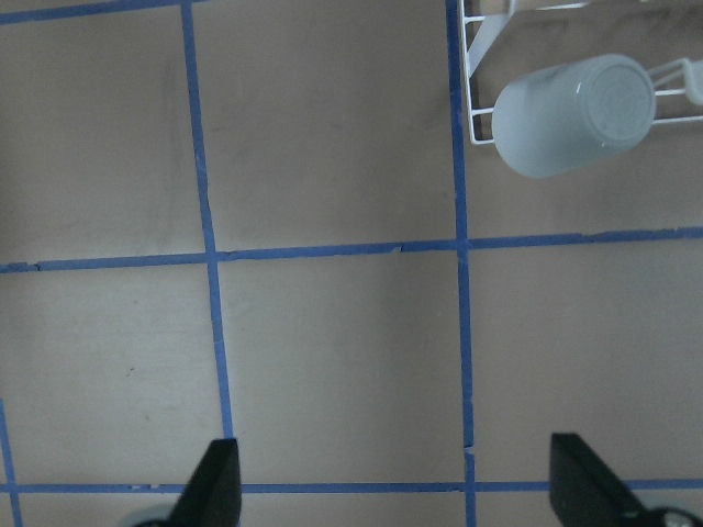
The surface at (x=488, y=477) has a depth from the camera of 498mm.
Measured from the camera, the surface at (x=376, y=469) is 508mm away.
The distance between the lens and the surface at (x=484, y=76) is 448mm.
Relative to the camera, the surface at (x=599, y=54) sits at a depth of 437mm.
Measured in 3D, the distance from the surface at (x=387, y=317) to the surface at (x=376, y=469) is 155mm.
